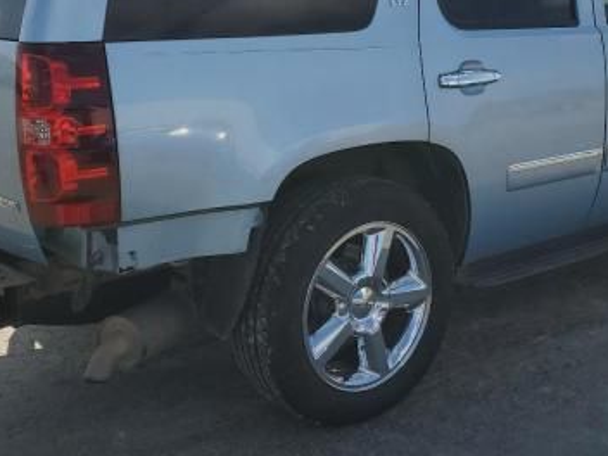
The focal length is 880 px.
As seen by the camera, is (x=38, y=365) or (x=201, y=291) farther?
(x=38, y=365)

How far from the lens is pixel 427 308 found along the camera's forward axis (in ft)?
11.0

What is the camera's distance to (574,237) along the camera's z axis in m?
4.02

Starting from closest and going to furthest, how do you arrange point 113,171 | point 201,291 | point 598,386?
1. point 113,171
2. point 201,291
3. point 598,386

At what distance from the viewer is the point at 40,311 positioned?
289 centimetres

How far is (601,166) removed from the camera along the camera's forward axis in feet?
12.7

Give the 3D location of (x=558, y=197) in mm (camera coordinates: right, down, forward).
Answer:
(1102, -131, 3760)

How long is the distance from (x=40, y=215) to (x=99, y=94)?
0.40m

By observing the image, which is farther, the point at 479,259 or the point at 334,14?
the point at 479,259

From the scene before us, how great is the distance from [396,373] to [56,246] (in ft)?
4.50

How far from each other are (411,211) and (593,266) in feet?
7.03

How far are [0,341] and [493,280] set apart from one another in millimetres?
2174

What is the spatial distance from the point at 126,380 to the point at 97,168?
55.0 inches

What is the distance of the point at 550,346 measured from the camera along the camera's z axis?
3.92 meters

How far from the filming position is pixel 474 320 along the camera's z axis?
421cm

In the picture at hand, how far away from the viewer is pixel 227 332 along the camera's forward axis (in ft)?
9.73

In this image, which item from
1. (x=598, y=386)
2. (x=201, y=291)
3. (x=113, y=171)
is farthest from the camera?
(x=598, y=386)

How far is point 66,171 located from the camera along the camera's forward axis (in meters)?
2.49

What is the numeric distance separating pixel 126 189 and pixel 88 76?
34cm

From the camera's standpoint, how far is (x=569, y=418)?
3309mm

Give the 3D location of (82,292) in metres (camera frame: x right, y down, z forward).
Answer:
(-0.70, 0.20, 2.81)

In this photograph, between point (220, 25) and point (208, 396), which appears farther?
point (208, 396)

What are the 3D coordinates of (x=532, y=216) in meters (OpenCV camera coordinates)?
(0.98, -0.05, 3.72)
